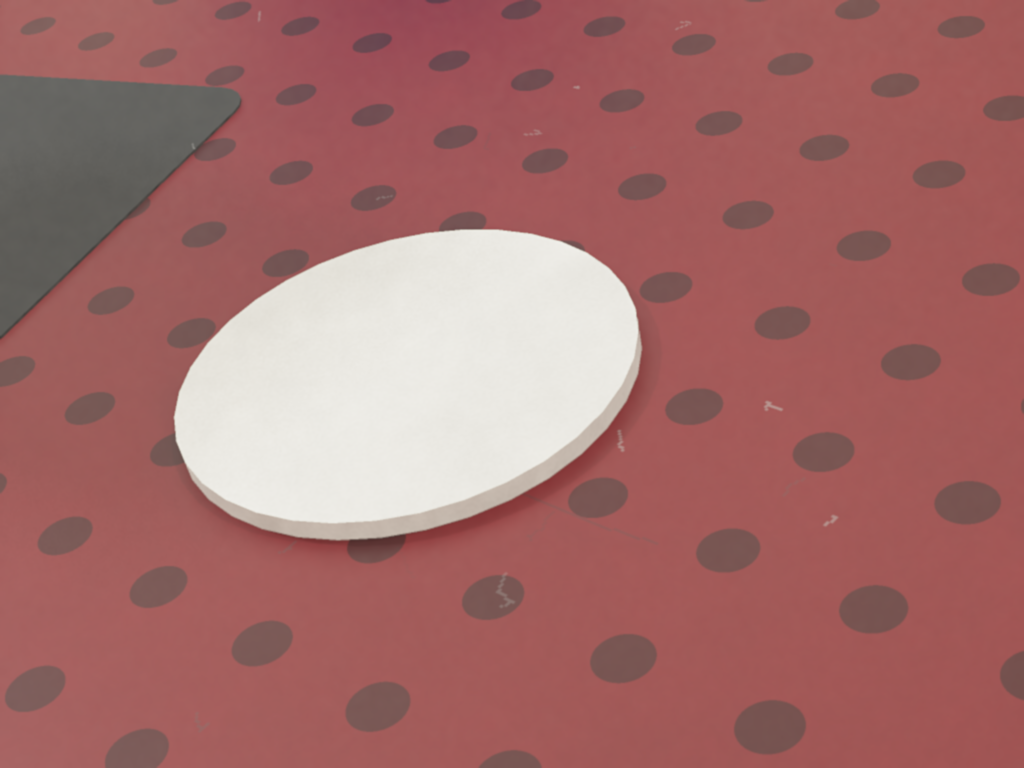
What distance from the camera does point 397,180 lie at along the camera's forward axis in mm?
430

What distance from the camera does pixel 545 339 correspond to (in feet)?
1.186

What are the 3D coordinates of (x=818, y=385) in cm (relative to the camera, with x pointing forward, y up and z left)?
(34.0, 0.0, -5.5)

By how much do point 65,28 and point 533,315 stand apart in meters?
0.232

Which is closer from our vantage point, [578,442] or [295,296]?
[578,442]

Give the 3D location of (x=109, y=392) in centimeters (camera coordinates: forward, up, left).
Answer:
(38.6, -0.2, 8.2)

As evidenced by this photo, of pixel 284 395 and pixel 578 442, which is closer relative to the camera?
pixel 578 442

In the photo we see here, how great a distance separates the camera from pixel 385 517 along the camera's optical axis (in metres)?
0.329

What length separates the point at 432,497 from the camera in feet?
1.085

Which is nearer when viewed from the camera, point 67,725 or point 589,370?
point 67,725

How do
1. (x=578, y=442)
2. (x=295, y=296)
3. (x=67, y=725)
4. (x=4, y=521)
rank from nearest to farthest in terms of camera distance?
1. (x=67, y=725)
2. (x=578, y=442)
3. (x=4, y=521)
4. (x=295, y=296)

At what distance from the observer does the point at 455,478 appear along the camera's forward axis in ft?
1.094

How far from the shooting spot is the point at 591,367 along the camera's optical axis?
0.351 meters

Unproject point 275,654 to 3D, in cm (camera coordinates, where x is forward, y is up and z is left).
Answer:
(31.3, -4.5, 3.9)

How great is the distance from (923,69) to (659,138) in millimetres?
61

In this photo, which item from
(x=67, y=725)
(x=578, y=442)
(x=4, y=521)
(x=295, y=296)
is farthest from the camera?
(x=295, y=296)

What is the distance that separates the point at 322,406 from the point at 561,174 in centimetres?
9.0

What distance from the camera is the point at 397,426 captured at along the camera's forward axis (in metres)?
0.349

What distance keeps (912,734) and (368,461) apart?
11.5cm

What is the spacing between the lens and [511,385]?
352 mm

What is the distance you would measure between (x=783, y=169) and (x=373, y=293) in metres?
0.091

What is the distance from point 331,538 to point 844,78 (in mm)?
170

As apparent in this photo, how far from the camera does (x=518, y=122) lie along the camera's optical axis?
440 mm
